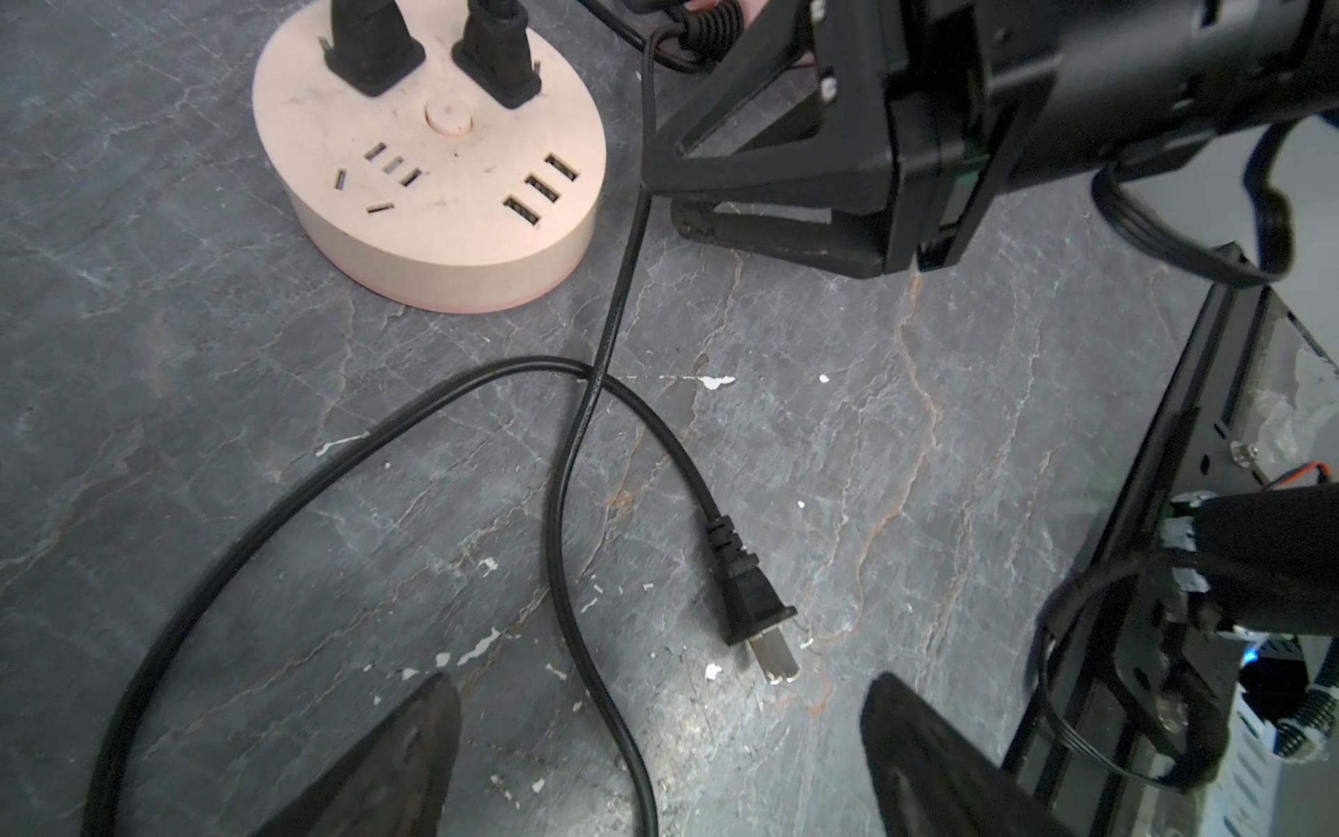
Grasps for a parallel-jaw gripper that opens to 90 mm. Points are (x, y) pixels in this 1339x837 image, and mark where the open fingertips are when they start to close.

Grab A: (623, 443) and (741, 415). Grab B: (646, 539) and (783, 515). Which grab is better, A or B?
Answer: B

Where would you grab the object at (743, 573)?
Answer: [[675, 623], [783, 557]]

